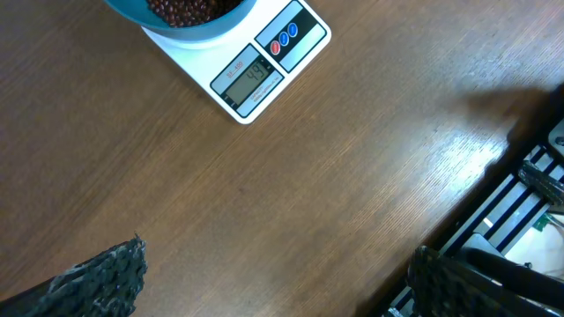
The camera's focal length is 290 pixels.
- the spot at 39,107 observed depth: 33.9 centimeters
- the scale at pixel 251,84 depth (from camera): 32.7 centimeters
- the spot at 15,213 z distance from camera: 33.6 centimeters
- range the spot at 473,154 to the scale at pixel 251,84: 28.4 centimeters
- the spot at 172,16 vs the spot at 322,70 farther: The spot at 322,70
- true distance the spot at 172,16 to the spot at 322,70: 17.7 centimeters
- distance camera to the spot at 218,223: 34.1 centimeters
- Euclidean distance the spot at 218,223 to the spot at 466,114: 33.2 centimeters
